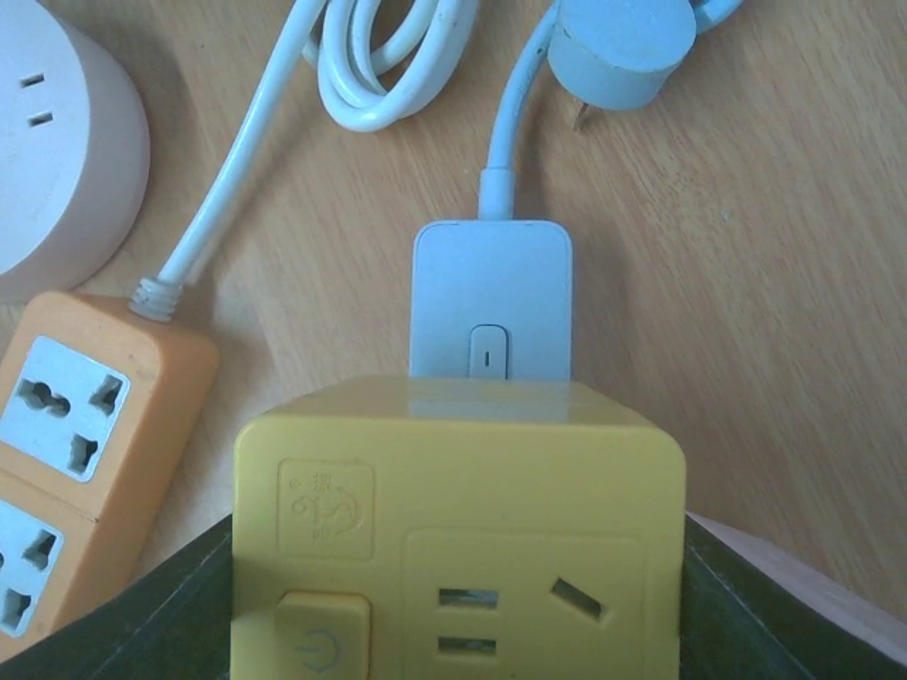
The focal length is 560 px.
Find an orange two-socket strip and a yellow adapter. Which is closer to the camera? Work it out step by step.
Orange two-socket strip: at (105, 386), depth ≈ 16.1 cm
Yellow adapter: at (435, 530), depth ≈ 7.2 cm
Depths: 7.2 < 16.1
Closer to the camera: yellow adapter
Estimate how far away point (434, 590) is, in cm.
7.2
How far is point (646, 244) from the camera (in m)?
0.173
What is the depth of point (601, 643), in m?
0.071
